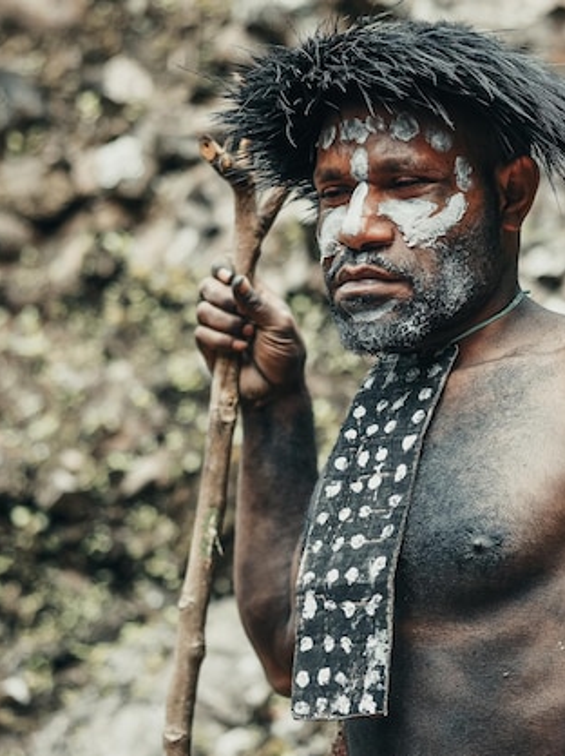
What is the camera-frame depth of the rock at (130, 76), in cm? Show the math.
Edge pixels: (100, 79), (152, 80)
Physical span across the view ≈ 21.5 cm
Span in pixels = √((152 − 100)² + (80 − 79)²) = 52 px
Focal length ≈ 1550 px
Depth = focal length × physical span ÷ span in pixels = 1550 × 21.5 ÷ 52 = 640.9 cm
